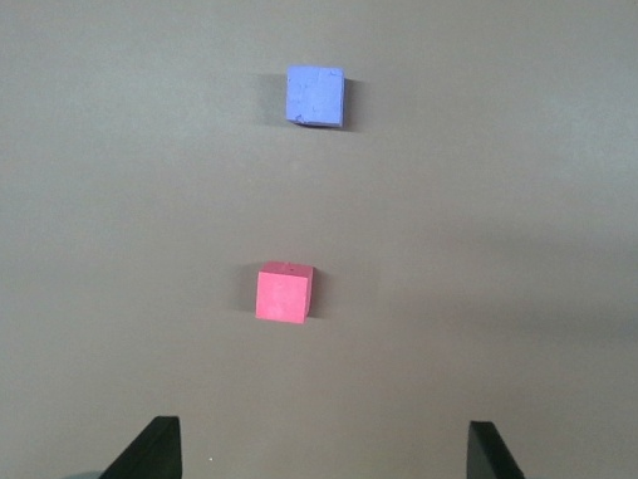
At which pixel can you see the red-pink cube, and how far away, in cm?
(284, 293), 58.5 centimeters

